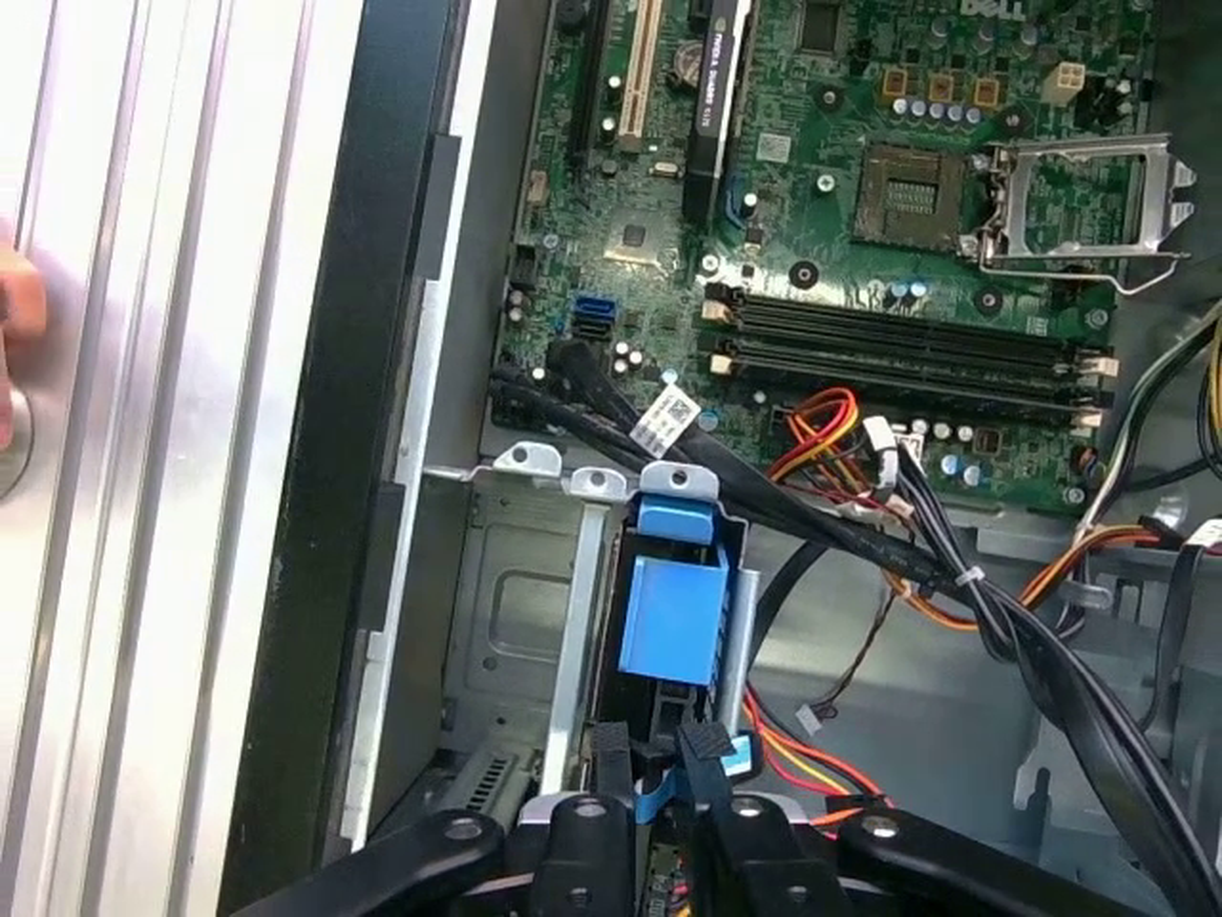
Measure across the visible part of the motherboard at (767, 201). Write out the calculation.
True size ≈ 24.1 cm
Edges: (530, 161), (1125, 263)
Size in the image = √((1125 - 530)² + (263 - 161)²) = 604 px
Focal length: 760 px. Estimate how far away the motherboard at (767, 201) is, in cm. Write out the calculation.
Distance from the camera = focal length · true size / size in the image = 760 · 24.1 / 604 = 30.3 cm
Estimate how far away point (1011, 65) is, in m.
0.309
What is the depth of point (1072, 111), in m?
0.307
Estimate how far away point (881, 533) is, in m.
0.258
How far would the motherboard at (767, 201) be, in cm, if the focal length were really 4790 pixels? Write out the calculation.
Distance from the camera = focal length · true size / size in the image = 4790 · 24.1 / 604 = 191.1 cm
